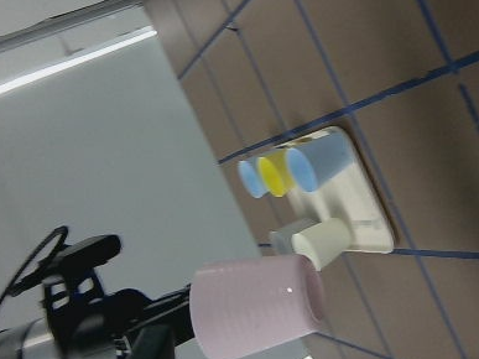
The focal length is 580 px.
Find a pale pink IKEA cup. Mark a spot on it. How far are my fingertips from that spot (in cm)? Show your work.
Where the fingertips would meet: pixel (346, 336), depth ~ 16.0 cm
Pale pink IKEA cup: pixel (250, 305), depth ~ 40.9 cm
Forward = object depth - fingertip depth = 40.9 - 16.0 = 24.9 cm
Right of the fingertips ~ -5.0 cm
Down from the fingertips ~ 6.8 cm
Total distance = sqrt(forward**2 + right**2 + down**2) = sqrt(24.9**2 + (-5.0)**2 + 6.8**2) = 26.3 cm
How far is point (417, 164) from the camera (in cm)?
76.7
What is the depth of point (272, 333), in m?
0.409
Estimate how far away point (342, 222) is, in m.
1.022
